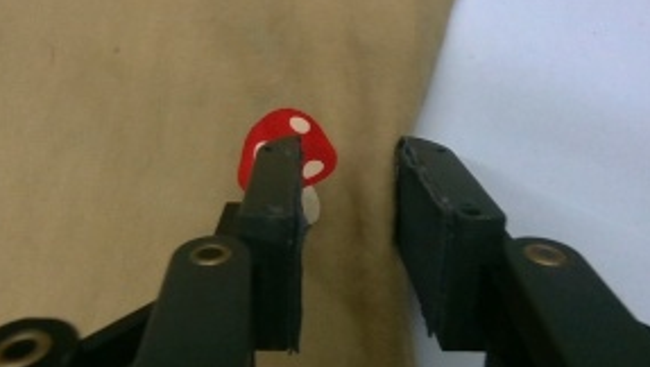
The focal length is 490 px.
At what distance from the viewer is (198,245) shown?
7.2 centimetres

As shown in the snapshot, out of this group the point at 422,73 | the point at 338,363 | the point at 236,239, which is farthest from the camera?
the point at 422,73

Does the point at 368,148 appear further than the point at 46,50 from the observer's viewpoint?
No

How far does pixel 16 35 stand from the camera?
130mm

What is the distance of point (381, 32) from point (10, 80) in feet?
0.320

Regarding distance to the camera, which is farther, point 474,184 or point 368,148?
point 368,148

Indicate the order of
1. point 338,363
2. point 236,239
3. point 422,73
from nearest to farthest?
point 236,239 → point 338,363 → point 422,73

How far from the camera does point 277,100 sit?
11.8 cm

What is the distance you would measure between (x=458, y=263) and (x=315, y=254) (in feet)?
0.111

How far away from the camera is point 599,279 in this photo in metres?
0.066

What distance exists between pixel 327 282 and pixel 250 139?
1.46 inches

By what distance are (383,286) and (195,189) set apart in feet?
0.153

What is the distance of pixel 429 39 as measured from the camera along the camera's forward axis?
0.400 ft

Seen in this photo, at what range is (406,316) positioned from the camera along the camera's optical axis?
0.098m

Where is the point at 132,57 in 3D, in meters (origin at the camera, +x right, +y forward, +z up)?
(-0.051, 0.127, 0.033)

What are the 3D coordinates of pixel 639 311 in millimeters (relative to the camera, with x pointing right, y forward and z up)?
(73, 118, -29)

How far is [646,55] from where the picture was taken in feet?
0.449

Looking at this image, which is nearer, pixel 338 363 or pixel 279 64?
pixel 338 363

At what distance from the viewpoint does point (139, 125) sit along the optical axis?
11.9cm

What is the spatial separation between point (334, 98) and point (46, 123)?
7.2 cm

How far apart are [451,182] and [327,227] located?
30mm

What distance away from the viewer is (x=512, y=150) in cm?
12.7

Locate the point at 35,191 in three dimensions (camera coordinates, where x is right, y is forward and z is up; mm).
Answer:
(-67, 112, -2)
